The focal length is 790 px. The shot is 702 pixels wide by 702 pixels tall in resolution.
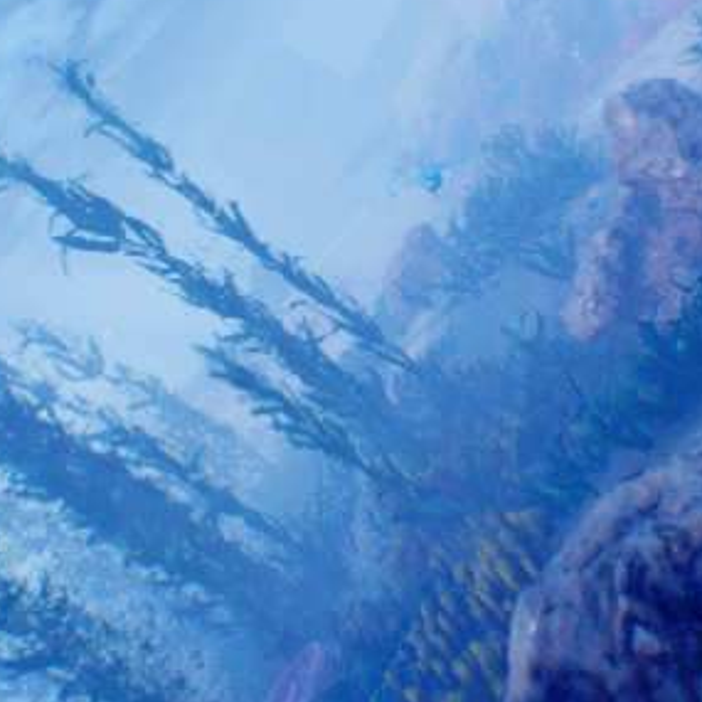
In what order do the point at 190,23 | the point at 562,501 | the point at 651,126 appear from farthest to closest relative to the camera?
the point at 190,23, the point at 651,126, the point at 562,501

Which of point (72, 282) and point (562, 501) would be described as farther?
point (72, 282)

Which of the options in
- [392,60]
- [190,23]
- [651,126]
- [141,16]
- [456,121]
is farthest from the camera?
[392,60]

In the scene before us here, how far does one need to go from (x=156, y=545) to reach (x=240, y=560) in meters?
1.67

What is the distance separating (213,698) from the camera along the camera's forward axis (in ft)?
40.1

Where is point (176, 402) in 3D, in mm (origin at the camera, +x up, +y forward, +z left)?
(-944, 16439, 3485)

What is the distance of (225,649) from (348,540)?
2460 mm

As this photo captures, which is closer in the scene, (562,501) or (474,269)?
(562,501)

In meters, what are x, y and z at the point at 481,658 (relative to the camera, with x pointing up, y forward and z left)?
(-2.65, 7.15, -1.17)

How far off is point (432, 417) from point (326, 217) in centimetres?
3167

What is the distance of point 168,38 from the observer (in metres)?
31.9

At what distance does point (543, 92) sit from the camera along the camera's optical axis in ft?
67.0

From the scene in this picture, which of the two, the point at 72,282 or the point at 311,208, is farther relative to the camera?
the point at 72,282

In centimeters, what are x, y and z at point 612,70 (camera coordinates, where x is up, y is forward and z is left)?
(678, 1794, -629)

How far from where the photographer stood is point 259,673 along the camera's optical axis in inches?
482

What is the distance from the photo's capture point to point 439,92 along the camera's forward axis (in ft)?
99.3

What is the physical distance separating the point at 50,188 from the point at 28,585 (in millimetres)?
5167

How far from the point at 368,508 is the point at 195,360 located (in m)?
43.0

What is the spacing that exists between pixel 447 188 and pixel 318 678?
56.0 ft

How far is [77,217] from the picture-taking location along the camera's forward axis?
1114 centimetres

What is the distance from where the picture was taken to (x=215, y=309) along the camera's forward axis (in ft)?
35.7

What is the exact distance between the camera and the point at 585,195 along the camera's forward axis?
13825 millimetres

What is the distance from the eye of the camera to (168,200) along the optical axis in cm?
6519
